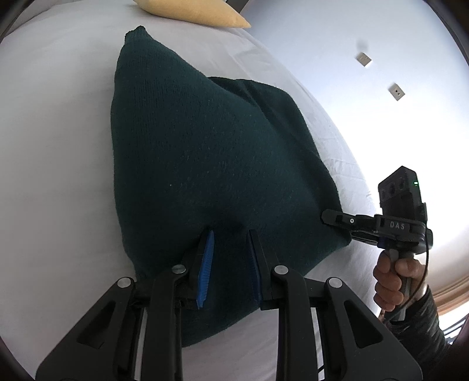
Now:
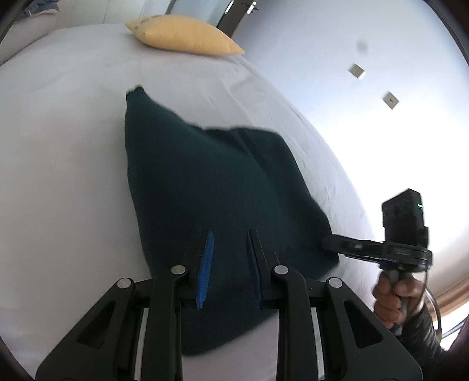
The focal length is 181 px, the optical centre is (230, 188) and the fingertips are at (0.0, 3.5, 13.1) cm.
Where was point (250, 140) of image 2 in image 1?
[257, 93]
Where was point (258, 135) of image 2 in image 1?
[265, 89]
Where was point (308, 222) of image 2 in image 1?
[318, 190]
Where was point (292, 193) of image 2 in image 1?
[302, 157]
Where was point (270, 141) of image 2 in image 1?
[278, 96]
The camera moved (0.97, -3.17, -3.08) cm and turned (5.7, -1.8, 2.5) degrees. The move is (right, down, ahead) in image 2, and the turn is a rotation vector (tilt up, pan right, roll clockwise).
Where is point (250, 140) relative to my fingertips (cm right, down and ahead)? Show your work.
Match in image 1: (257, 93)
Lens distortion: too large to triangulate
Depth by eye ≈ 26.4 cm
Right of the camera ≈ 3.1 cm
Down from the camera ≈ -7.2 cm
Offset = (right, down, depth) - fingertips = (3.1, -7.2, 26.4) - (0.0, 3.5, 13.1) = (3.1, -10.7, 13.3) cm
Would the fingertips close on that exact spot? no
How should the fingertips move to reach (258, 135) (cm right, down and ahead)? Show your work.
Match in image 1: (265, 89)
Lens distortion: too large to triangulate
Depth by eye ≈ 27.2 cm
Right of the camera ≈ 4.4 cm
Down from the camera ≈ -8.3 cm
Offset = (right, down, depth) - fingertips = (4.4, -8.3, 27.2) - (0.0, 3.5, 13.1) = (4.4, -11.8, 14.1) cm
Would the fingertips close on that exact spot? no
